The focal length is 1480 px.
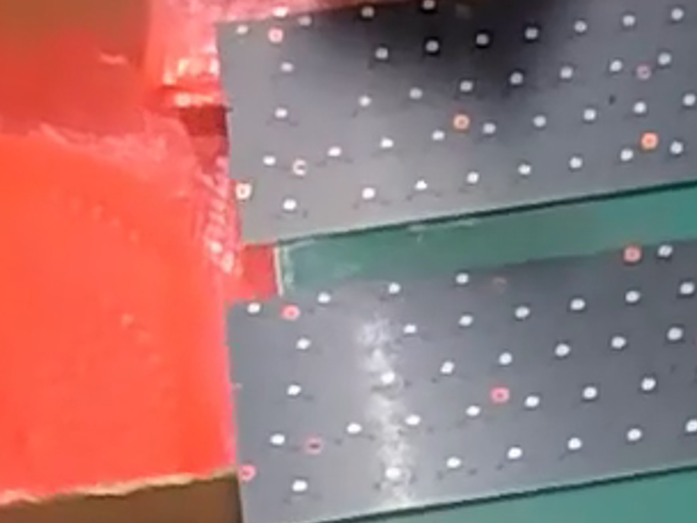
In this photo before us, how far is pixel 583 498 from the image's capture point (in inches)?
17.45

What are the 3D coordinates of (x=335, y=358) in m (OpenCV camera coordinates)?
(-0.004, 0.032, 0.484)

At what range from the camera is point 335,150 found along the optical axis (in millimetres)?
544

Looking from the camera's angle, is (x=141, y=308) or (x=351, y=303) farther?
(x=141, y=308)

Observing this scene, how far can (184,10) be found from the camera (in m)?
0.582

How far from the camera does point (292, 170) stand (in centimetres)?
54.3

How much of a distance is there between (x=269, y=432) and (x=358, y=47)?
16.9 centimetres

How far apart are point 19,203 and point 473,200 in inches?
21.75

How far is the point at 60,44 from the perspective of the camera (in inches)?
45.81

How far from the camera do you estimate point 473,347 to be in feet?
1.591

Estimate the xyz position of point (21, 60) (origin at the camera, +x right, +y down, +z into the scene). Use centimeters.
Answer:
(-25.1, -15.4, 117.7)

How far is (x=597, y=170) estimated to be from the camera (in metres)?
0.540

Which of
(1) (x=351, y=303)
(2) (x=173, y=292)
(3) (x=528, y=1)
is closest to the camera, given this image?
(1) (x=351, y=303)

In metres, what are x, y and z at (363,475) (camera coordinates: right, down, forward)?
(0.005, 0.065, 0.450)

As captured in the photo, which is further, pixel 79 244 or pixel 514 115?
pixel 79 244

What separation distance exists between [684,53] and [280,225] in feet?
0.547

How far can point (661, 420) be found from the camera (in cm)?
45.9

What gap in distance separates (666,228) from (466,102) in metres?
0.089

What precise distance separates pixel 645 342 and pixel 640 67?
0.122 meters

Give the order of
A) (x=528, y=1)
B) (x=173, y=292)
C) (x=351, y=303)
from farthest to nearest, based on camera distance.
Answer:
(x=173, y=292) > (x=528, y=1) > (x=351, y=303)

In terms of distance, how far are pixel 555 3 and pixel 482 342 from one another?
15.5 cm

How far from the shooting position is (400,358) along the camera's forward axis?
1.582ft

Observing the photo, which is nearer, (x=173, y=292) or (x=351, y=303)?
(x=351, y=303)
